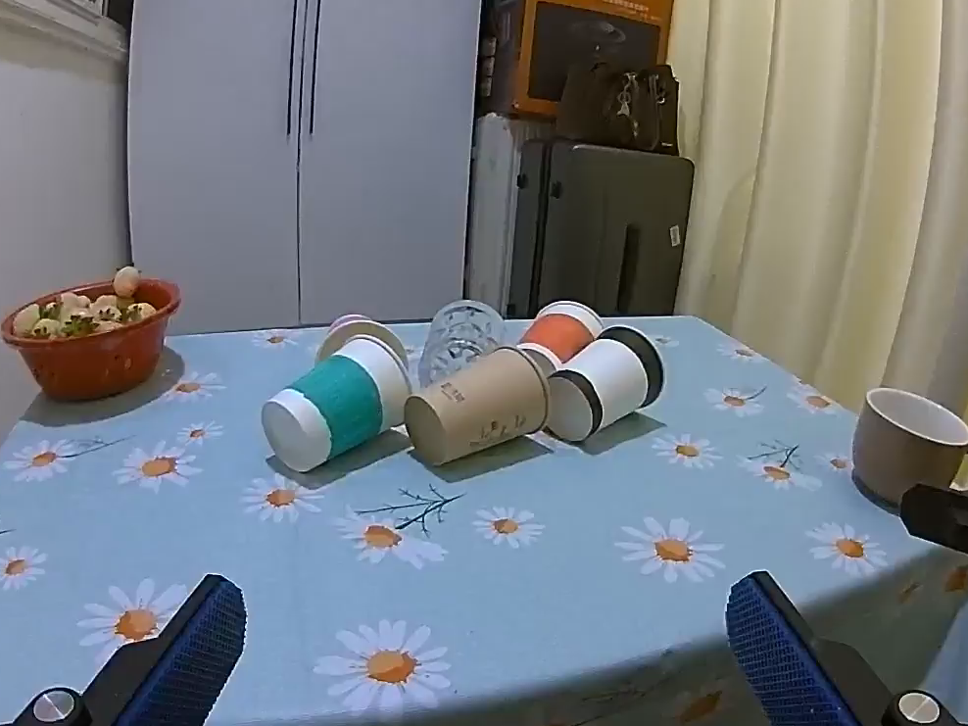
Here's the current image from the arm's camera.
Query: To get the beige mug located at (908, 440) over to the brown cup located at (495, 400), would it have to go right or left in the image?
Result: Left.
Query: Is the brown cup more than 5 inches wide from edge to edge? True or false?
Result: False.
